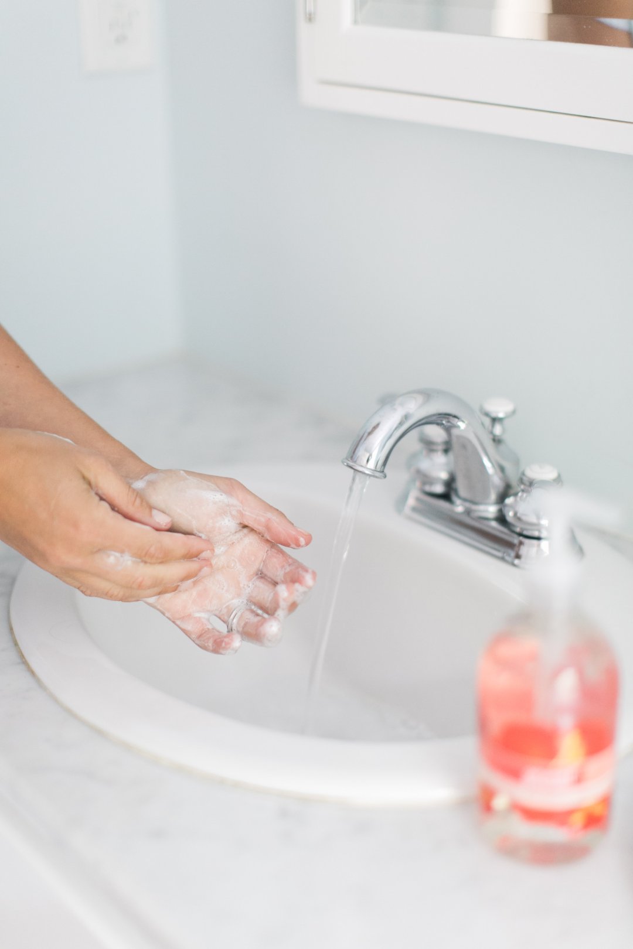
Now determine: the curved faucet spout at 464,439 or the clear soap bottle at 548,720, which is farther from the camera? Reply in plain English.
The curved faucet spout is farther.
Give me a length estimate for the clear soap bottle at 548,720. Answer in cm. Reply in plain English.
16.6 centimeters or so.
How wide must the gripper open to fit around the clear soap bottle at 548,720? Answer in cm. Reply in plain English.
6.2 centimeters
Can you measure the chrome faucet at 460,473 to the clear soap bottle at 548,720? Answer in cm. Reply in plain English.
Around 29.8 centimeters, point to point.
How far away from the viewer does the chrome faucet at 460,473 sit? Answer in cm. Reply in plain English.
Its depth is about 98.2 centimeters.
